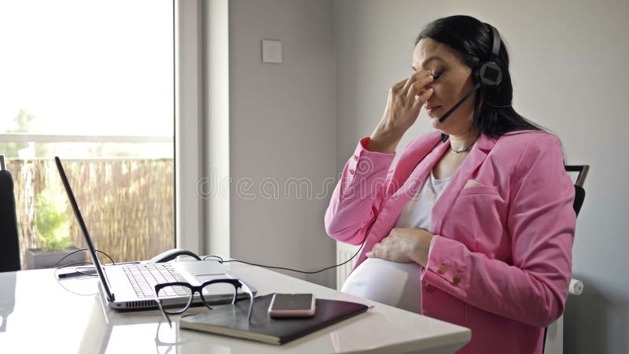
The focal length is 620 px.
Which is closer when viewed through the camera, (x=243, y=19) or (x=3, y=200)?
(x=3, y=200)

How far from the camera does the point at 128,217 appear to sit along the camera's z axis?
8.44 feet

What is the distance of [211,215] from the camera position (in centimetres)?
266

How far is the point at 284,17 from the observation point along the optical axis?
2615 mm

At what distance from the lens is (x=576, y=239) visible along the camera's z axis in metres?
1.66

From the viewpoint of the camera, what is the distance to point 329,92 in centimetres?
274

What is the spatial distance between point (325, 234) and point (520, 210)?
62.4 inches

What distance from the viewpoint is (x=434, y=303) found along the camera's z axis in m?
1.23

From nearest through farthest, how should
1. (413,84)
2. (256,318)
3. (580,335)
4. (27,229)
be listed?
1. (256,318)
2. (413,84)
3. (580,335)
4. (27,229)

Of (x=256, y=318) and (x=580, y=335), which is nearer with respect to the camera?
(x=256, y=318)

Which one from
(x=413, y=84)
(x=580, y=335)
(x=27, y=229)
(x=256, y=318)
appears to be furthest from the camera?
(x=27, y=229)

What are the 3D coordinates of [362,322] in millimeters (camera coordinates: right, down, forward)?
(67, 203, 864)

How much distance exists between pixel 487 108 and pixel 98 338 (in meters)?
0.98

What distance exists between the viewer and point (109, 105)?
253 centimetres

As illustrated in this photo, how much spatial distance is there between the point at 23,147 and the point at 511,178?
1.85 metres

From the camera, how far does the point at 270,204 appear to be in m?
2.62

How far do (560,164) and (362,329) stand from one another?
0.64m

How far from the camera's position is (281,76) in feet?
8.59

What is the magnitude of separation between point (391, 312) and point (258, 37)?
72.6 inches

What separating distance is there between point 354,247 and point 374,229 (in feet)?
3.28

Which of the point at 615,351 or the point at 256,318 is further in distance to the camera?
the point at 615,351

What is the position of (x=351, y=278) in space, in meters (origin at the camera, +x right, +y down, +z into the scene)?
(0.08, 0.23, 1.38)

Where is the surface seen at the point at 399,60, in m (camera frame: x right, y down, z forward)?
(0.32, -0.44, 2.33)
